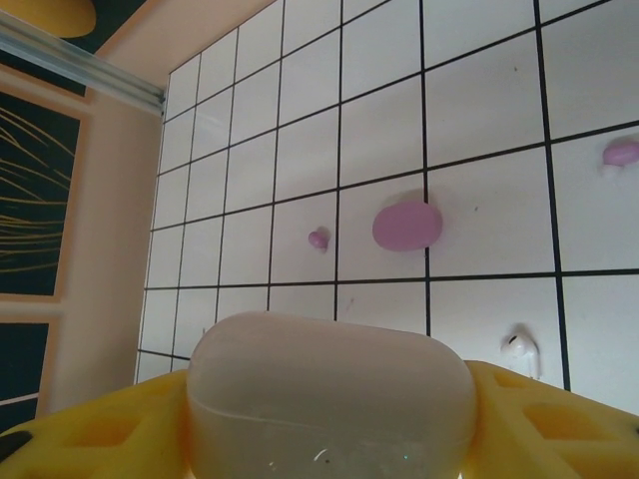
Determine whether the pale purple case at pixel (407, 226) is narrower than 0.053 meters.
Yes.

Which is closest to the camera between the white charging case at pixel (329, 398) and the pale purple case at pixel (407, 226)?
white charging case

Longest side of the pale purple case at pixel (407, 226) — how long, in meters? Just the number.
0.061

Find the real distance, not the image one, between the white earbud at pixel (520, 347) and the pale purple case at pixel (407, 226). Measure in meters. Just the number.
0.126

